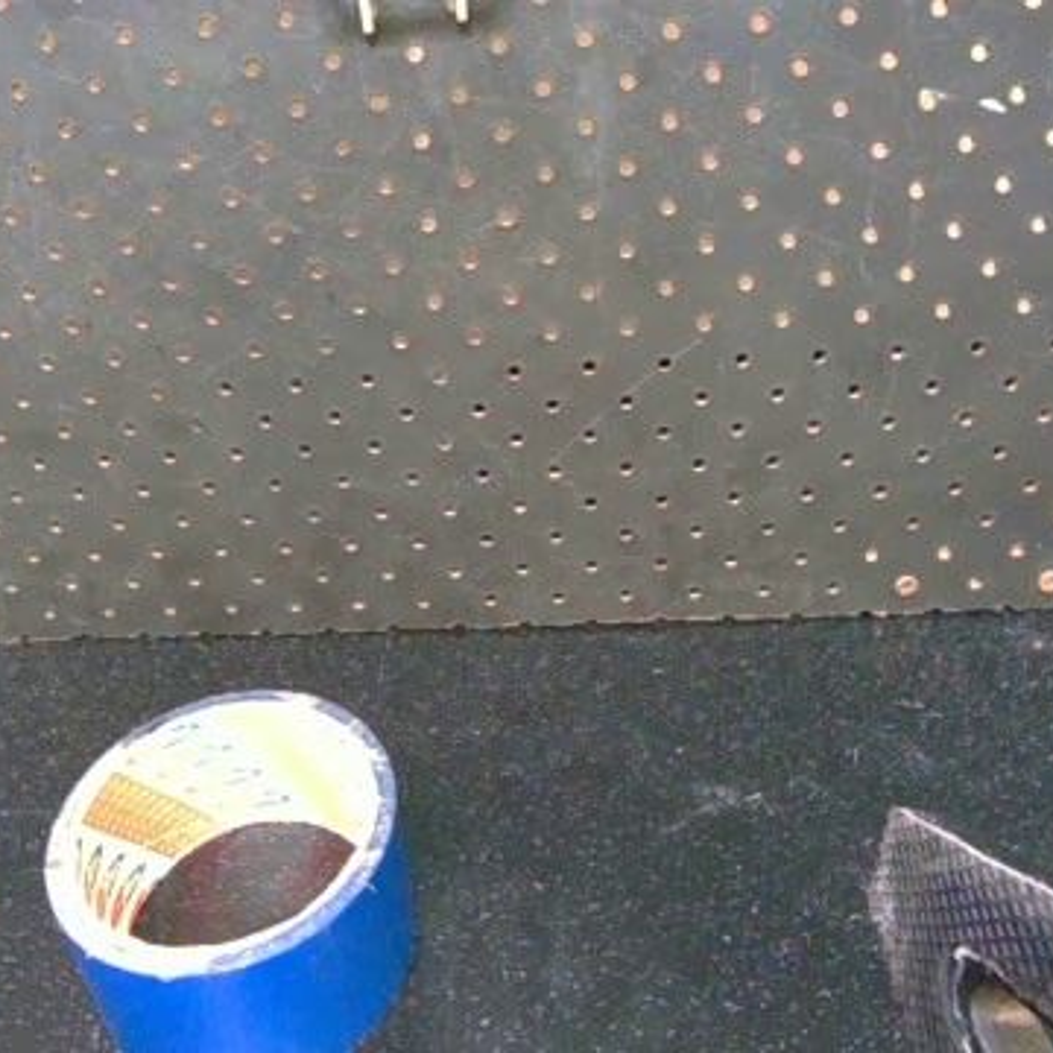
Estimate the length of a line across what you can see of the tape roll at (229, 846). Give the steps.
Actual span ≈ 8.6 cm
Opposite edges: (45, 874), (404, 868)
Apparent span = √((404 − 45)² + (874 − 868)²) = 359 px
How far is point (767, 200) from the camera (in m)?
0.302
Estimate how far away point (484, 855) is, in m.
0.287
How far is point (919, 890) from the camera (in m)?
0.090
